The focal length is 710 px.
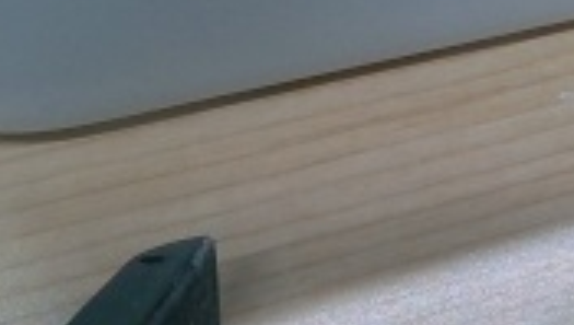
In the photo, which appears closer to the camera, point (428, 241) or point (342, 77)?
point (428, 241)

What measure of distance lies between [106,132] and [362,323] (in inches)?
2.34

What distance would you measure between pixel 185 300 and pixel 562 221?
67mm

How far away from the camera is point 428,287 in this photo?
0.11 meters

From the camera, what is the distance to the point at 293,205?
0.12 metres

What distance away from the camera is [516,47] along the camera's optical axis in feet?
0.46

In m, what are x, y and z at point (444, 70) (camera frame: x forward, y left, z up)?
(0.137, -0.030, 0.018)

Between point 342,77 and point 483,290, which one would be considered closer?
point 483,290

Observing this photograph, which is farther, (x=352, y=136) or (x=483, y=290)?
(x=352, y=136)

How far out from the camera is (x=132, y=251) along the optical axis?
0.392 feet

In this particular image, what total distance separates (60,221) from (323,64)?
5.3 centimetres

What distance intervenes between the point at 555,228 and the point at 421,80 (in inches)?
1.54

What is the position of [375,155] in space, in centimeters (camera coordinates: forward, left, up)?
(12.6, -1.6, 0.1)

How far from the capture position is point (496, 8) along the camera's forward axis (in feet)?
0.42

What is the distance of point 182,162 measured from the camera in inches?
5.10

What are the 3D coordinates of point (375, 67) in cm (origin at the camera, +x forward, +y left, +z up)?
(13.9, -1.7, 1.8)

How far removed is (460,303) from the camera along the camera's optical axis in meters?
0.11

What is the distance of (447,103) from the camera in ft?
0.43

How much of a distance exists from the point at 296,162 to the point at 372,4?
0.097 ft

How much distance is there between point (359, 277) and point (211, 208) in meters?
0.03

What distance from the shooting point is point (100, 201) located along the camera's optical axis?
0.13 meters
